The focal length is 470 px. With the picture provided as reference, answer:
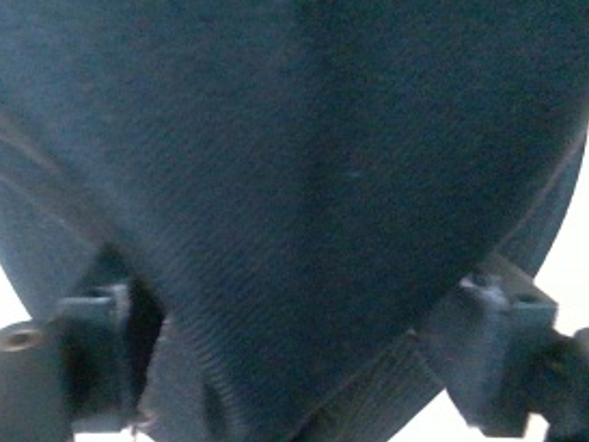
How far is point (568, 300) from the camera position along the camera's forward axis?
20.3 centimetres

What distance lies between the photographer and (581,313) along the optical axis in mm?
203

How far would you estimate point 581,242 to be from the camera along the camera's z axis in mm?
203

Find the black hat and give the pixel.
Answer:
(279, 169)

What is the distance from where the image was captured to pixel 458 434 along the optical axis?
20.0 cm
